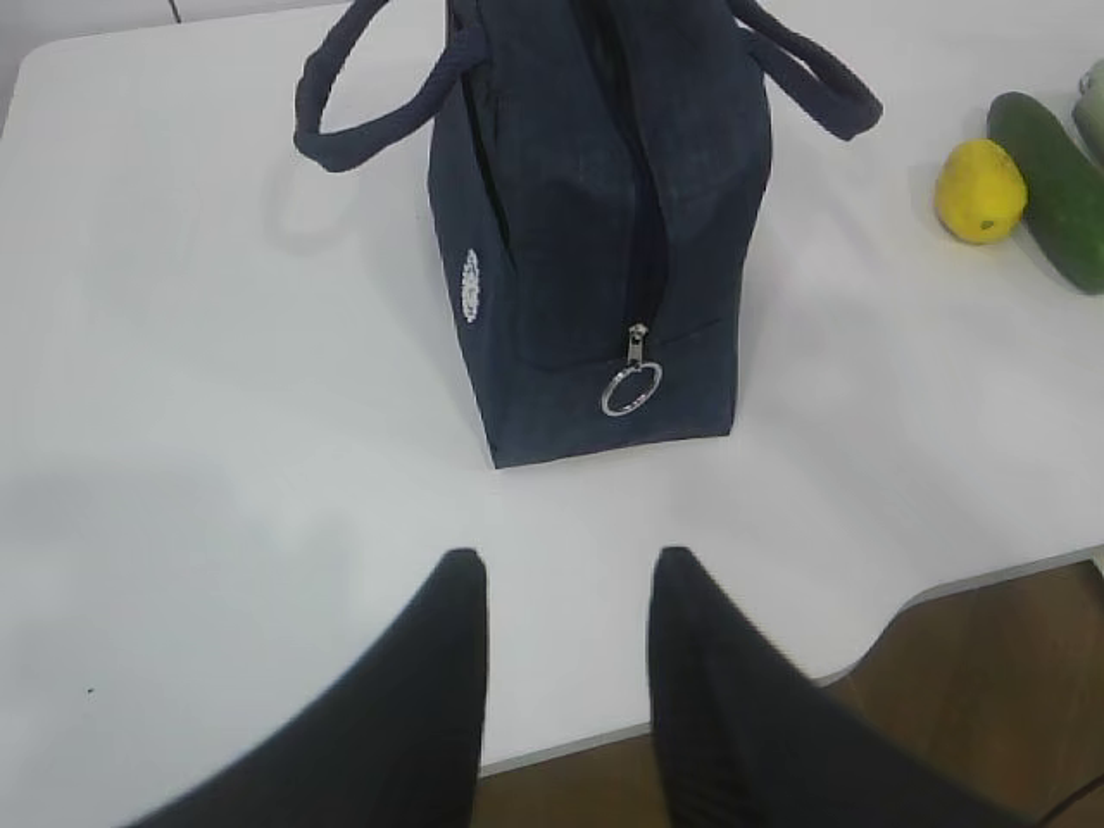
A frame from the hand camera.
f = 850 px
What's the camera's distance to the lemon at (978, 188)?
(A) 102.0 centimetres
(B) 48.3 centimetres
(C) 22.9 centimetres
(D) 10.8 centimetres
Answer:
B
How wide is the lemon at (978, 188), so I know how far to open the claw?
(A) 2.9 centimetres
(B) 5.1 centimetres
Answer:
B
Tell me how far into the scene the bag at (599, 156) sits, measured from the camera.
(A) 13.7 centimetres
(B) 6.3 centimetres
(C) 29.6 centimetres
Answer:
C
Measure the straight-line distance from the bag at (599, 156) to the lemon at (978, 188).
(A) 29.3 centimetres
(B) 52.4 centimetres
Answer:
A
